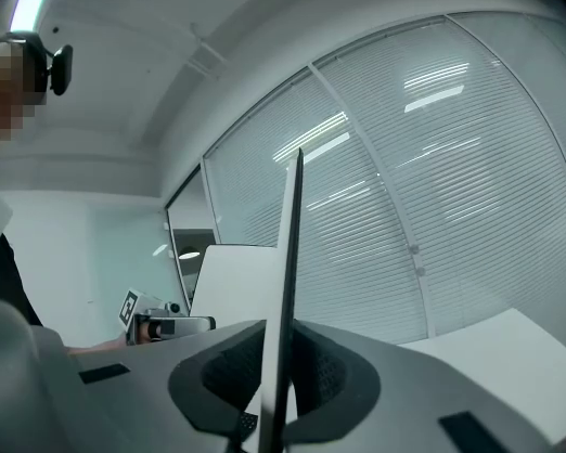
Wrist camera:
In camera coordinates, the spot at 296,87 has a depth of 1.055 meters.
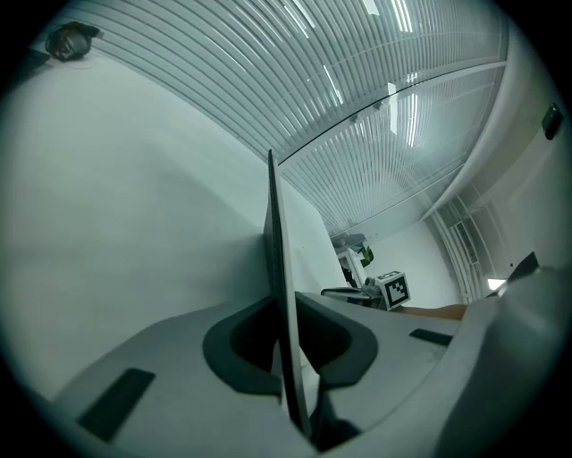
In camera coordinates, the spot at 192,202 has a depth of 0.151 meters.
